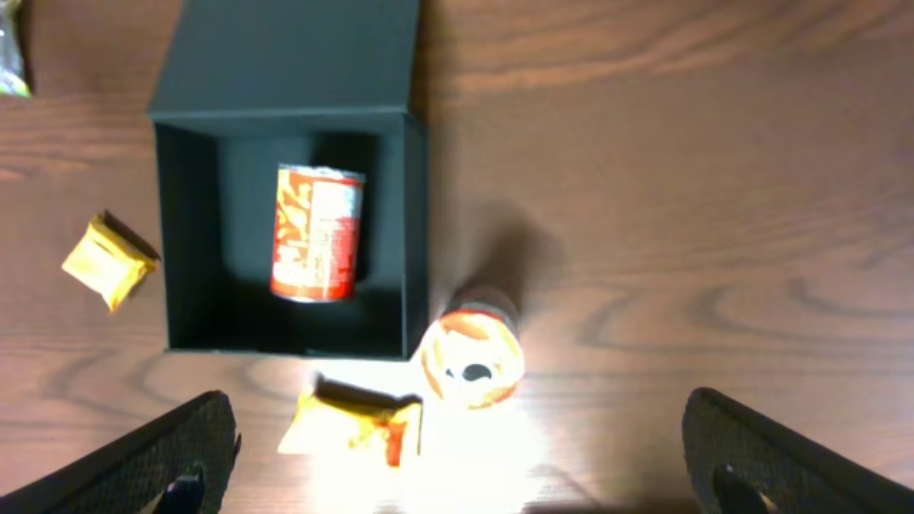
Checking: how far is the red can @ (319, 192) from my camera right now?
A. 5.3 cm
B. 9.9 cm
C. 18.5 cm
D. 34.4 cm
D
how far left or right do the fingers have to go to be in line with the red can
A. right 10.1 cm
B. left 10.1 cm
B
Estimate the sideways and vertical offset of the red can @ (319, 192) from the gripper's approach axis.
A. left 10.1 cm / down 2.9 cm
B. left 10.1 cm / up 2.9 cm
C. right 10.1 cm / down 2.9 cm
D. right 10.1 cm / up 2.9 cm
A
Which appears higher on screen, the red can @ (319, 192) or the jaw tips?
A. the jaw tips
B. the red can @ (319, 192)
B
